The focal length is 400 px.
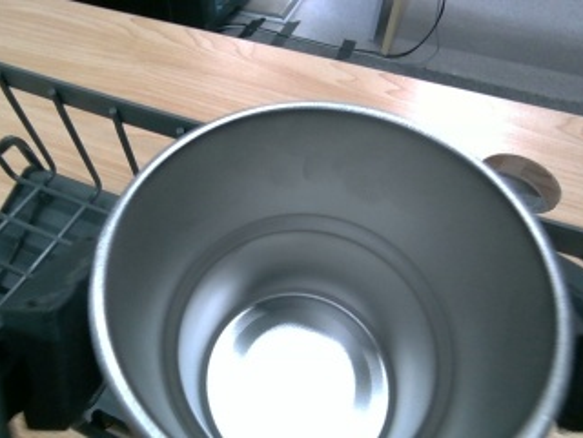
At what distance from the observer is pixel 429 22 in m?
1.75

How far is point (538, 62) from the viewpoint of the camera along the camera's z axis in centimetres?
160.4

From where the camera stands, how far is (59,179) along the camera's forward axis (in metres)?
0.19

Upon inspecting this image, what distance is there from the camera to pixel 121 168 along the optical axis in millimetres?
251

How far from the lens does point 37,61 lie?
31.7cm

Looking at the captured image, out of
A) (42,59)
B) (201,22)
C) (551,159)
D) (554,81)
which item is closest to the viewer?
(551,159)

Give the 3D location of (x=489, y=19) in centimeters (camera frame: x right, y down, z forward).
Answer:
(86.6, -87.9, 179.6)

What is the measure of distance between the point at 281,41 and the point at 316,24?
7.52 inches

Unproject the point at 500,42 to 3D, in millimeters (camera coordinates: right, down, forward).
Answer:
(856, -726, 1685)

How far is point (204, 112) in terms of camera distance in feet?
0.94

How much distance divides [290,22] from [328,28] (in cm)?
16.6

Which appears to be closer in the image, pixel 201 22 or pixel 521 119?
pixel 521 119

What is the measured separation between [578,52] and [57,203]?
6.710 feet

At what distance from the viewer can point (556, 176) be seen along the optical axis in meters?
0.26

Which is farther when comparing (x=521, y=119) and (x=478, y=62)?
(x=478, y=62)

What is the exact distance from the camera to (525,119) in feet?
0.97

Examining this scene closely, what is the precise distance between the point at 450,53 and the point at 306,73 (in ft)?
5.09

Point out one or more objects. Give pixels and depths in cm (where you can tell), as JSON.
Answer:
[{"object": "small round brownish disc", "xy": [523, 179], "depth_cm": 27.9}, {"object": "stainless steel cup", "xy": [327, 274]}]
